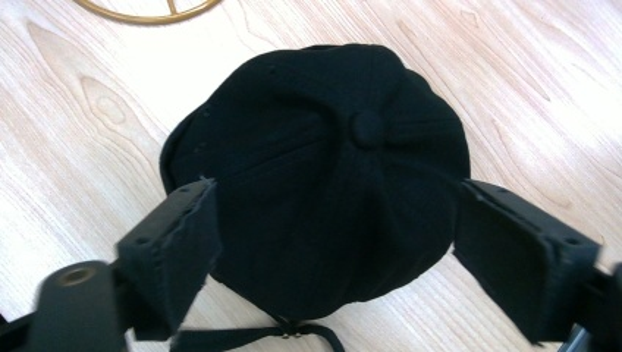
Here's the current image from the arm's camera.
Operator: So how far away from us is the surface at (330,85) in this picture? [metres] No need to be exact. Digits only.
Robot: 0.14
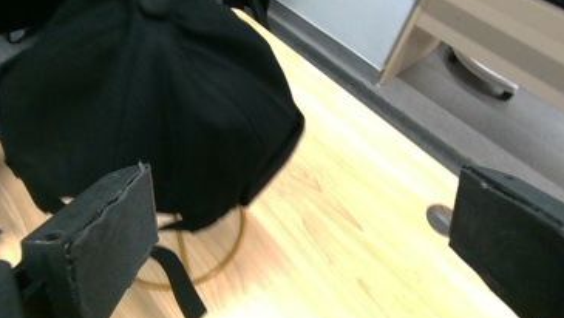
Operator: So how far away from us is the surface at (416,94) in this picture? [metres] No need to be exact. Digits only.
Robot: 1.61
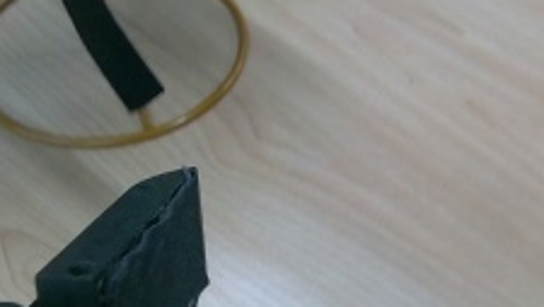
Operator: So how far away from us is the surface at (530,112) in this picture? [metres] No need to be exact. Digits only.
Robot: 0.30
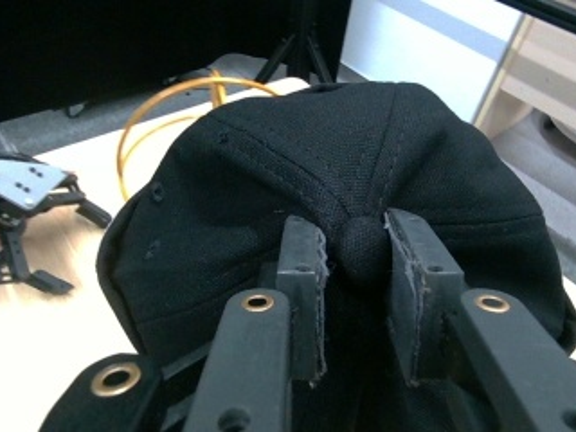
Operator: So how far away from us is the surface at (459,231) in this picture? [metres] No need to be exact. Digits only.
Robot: 0.11
